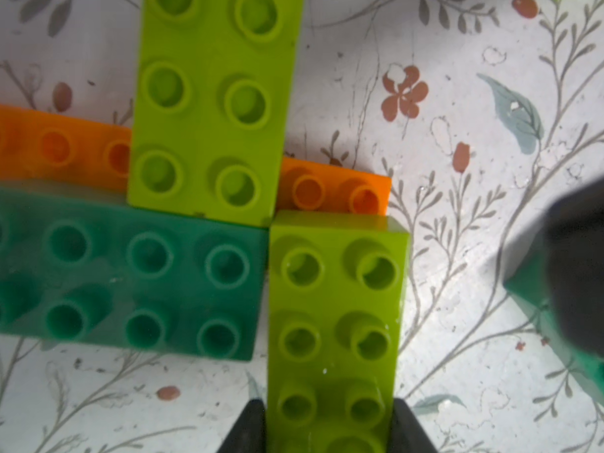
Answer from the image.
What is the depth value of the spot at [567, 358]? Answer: About 11.9 centimetres
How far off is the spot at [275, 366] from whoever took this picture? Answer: About 7.9 centimetres
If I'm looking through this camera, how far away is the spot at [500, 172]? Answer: About 10.8 centimetres
